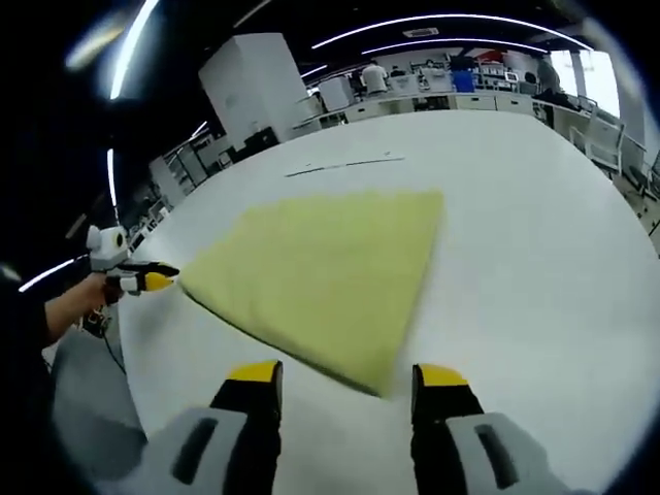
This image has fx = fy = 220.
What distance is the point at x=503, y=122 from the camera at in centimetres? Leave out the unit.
41.0
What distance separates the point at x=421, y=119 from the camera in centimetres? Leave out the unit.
58.9
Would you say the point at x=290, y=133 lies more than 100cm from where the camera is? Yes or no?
Yes
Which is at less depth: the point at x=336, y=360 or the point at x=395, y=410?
point at x=395, y=410
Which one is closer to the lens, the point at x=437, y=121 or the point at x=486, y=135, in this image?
point at x=486, y=135
